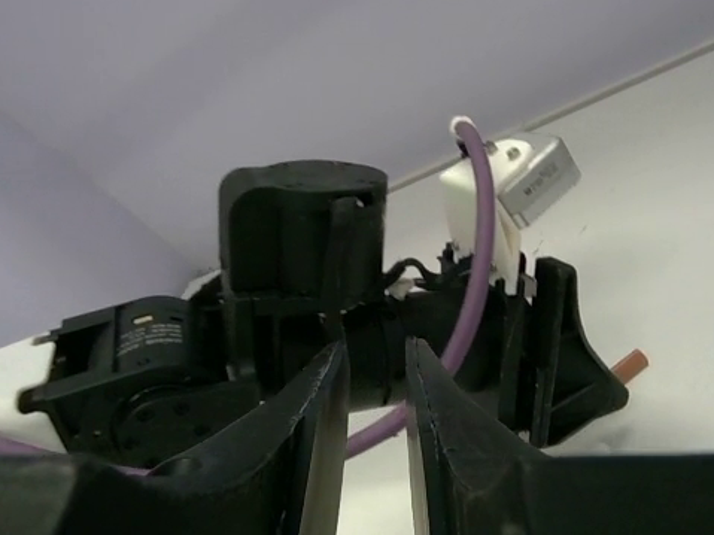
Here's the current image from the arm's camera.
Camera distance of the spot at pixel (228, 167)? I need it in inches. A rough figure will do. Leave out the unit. 34
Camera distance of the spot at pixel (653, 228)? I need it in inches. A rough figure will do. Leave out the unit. 17
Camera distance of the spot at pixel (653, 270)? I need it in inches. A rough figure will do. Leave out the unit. 16
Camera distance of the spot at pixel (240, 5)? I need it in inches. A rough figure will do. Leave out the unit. 26
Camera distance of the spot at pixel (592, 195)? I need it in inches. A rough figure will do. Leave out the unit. 20
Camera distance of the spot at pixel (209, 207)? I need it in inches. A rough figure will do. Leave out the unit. 36
